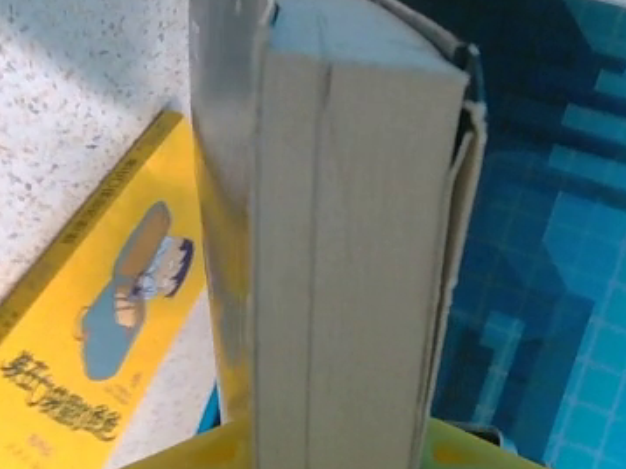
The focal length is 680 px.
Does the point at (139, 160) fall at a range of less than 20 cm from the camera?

no

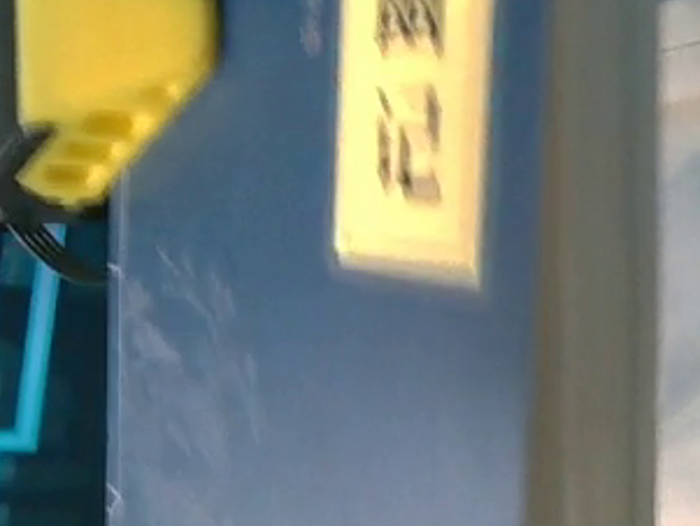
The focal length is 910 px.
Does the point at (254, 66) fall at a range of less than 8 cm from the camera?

no

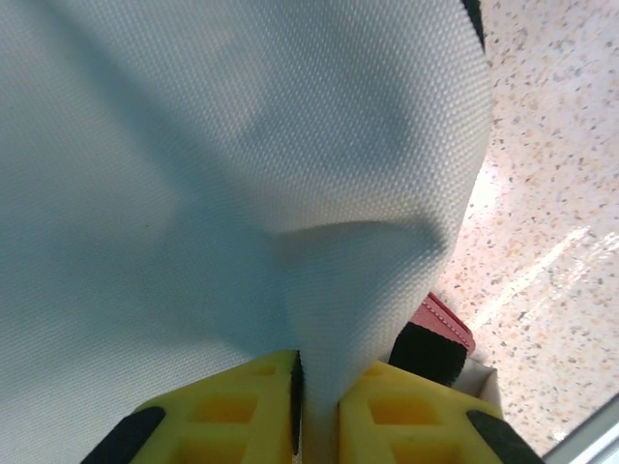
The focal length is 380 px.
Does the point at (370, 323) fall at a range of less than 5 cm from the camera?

no

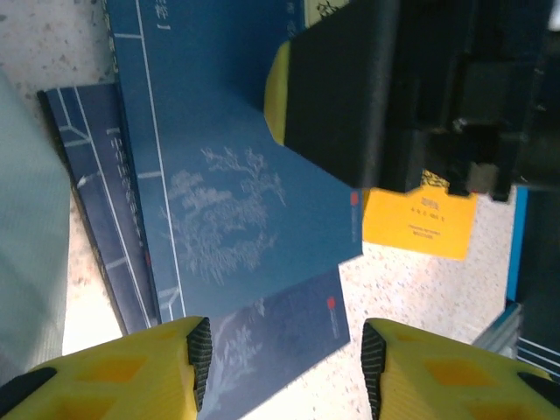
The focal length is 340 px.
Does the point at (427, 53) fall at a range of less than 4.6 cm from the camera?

no

